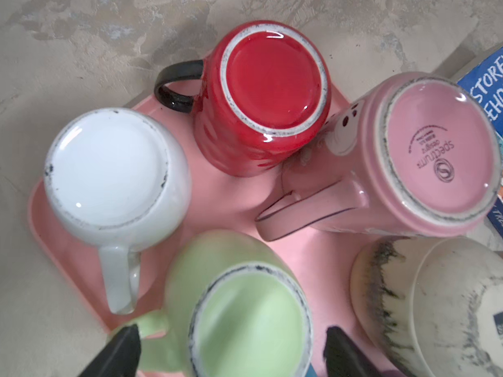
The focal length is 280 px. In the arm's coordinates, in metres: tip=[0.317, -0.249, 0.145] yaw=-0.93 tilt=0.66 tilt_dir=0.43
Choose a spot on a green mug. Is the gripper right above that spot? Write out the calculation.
Green mug: at (235, 323)
Going straight down, the gripper lands at: (219, 294)
Gap right in the picture: about 0.007 m
Gap up in the picture: about -0.012 m
Picture right, in the arm's axes = (cos(yaw), sin(yaw)) = (cos(-0.93), sin(-0.93)) = (0.598, -0.802)
Picture up, in the arm's axes = (-sin(yaw), cos(yaw)) = (0.802, 0.598)
Move = gap right * picture right + gap up * picture up = 0.007 * (0.598, -0.802) + (-0.012) * (0.802, 0.598) = (-0.005, -0.013) m
Target = tip + move = (0.317, -0.249) + (-0.005, -0.013) = (0.312, -0.262) m
Distance to move = sqrt((-0.005)^2 + (-0.013)^2) = 0.014 m
Lined up (within 0.02 m)? 0.014 < 0.02, so yes
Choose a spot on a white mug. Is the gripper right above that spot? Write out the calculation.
White mug: at (118, 174)
Going straight down, the gripper lands at: (219, 294)
Gap right in the picture: about -0.045 m
Gap up in the picture: about 0.048 m
Picture right, in the arm's axes = (cos(yaw), sin(yaw)) = (cos(-0.93), sin(-0.93)) = (0.598, -0.802)
Picture up, in the arm's axes = (-sin(yaw), cos(yaw)) = (0.802, 0.598)
Move = gap right * picture right + gap up * picture up = -0.045 * (0.598, -0.802) + 0.048 * (0.802, 0.598) = (0.012, 0.065) m
Target = tip + move = (0.317, -0.249) + (0.012, 0.065) = (0.329, -0.184) m
Distance to move = sqrt(0.012^2 + 0.065^2) = 0.066 m
Lined up (within 0.02 m)? 0.066 >= 0.02, so no
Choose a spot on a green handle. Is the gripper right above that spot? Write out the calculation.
Green handle: at (159, 358)
Going straight down, the gripper lands at: (219, 294)
Gap right in the picture: about -0.025 m
Gap up in the picture: about -0.029 m
Picture right, in the arm's axes = (cos(yaw), sin(yaw)) = (cos(-0.93), sin(-0.93)) = (0.598, -0.802)
Picture up, in the arm's axes = (-sin(yaw), cos(yaw)) = (0.802, 0.598)
Move = gap right * picture right + gap up * picture up = -0.025 * (0.598, -0.802) + (-0.029) * (0.802, 0.598) = (-0.038, 0.003) m
Target = tip + move = (0.317, -0.249) + (-0.038, 0.003) = (0.279, -0.246) m
Distance to move = sqrt((-0.038)^2 + 0.003^2) = 0.038 m
Lined up (within 0.02 m)? 0.038 >= 0.02, so no
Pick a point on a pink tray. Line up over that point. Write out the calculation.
Pink tray: at (320, 254)
Going straight down, the gripper lands at: (219, 294)
Gap right in the picture: about 0.102 m
Gap up in the picture: about -0.002 m
Picture right, in the arm's axes = (cos(yaw), sin(yaw)) = (cos(-0.93), sin(-0.93)) = (0.598, -0.802)
Picture up, in the arm's axes = (-sin(yaw), cos(yaw)) = (0.802, 0.598)
Move = gap right * picture right + gap up * picture up = 0.102 * (0.598, -0.802) + (-0.002) * (0.802, 0.598) = (0.059, -0.083) m
Target = tip + move = (0.317, -0.249) + (0.059, -0.083) = (0.376, -0.332) m
Distance to move = sqrt(0.059^2 + (-0.083)^2) = 0.102 m
Lined up before the move (within 0.02 m)? 0.102 >= 0.02, so no
